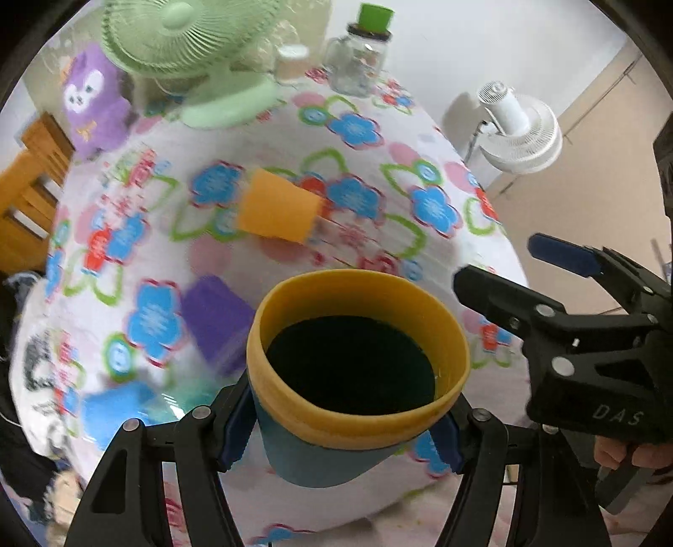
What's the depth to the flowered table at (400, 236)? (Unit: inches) Maybe 11.7 in.
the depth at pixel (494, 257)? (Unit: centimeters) Approximately 32.0 cm.
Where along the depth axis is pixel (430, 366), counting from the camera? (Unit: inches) Roughly 3.5 in.
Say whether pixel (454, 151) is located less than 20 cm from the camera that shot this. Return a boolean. False
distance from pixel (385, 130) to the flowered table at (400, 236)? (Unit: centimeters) Straight line: 20.0 cm.
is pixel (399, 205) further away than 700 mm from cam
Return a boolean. False
